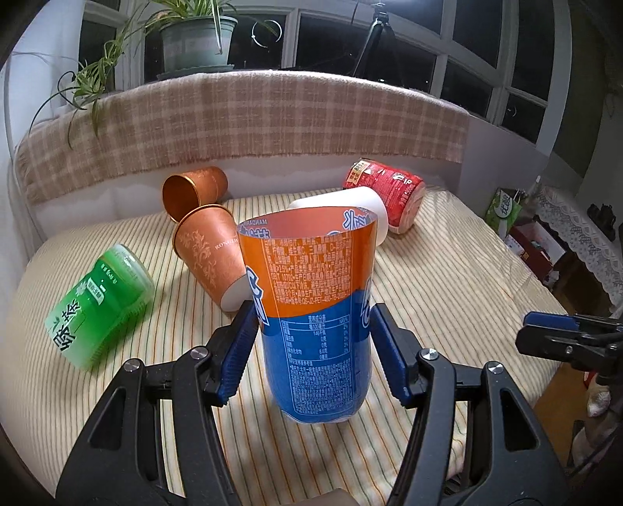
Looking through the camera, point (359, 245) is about 0.084 m away.
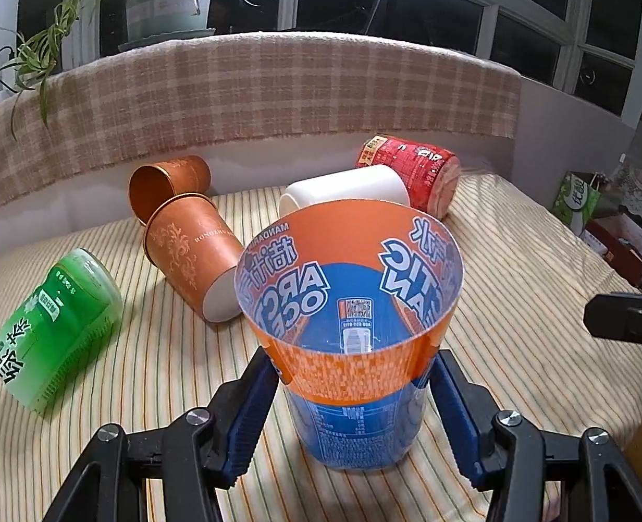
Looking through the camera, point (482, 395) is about 0.081 m away.
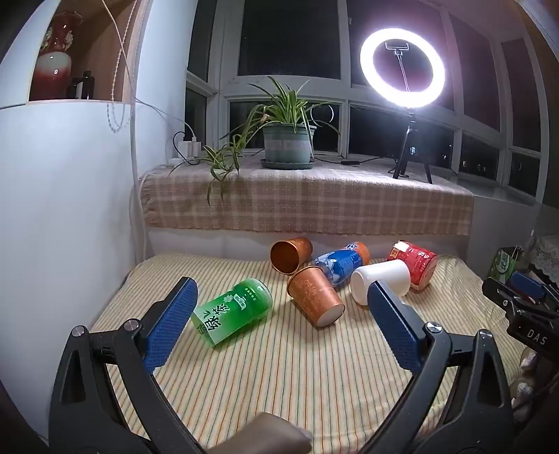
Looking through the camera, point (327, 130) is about 1.129 m away.
